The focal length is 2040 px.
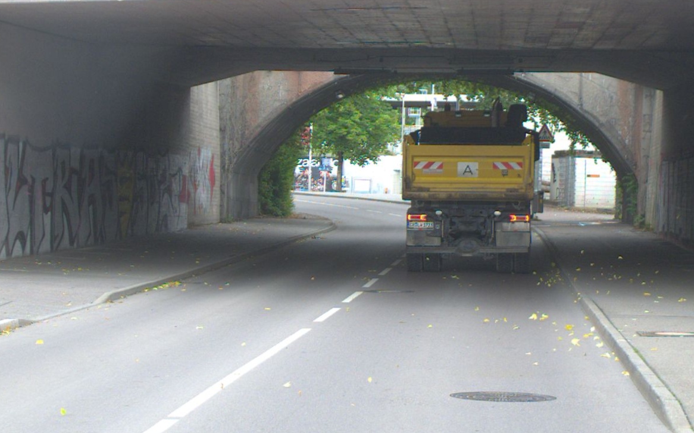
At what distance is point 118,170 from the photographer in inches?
1871

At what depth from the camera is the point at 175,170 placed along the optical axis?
55.5m

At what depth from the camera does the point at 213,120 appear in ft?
209

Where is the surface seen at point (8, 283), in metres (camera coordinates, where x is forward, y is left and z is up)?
(31.06, 5.19, -1.02)

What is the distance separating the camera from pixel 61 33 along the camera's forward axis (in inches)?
1631

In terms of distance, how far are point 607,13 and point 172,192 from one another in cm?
2270

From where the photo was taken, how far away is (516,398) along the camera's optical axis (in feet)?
54.8

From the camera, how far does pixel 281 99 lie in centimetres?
7015

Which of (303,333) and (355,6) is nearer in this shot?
(303,333)

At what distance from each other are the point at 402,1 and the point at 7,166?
29.0ft

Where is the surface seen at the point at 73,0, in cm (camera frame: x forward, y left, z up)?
(3302, 444, 348)

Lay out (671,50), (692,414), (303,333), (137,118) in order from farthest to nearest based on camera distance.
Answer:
(137,118) → (671,50) → (303,333) → (692,414)

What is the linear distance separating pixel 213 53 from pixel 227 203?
17.2 meters

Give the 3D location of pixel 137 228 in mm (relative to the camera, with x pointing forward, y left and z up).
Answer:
(50293, 5169, -291)

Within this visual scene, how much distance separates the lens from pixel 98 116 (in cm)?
4512

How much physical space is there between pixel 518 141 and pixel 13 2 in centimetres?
1408

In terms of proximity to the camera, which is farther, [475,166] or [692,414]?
[475,166]

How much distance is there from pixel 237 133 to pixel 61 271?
34.7 meters

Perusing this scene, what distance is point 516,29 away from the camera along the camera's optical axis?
1574 inches

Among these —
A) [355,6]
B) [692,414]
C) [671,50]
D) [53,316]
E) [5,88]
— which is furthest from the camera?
[671,50]

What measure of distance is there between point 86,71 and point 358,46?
6.63m

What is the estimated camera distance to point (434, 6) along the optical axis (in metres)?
33.7

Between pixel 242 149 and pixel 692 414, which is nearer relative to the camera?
pixel 692 414
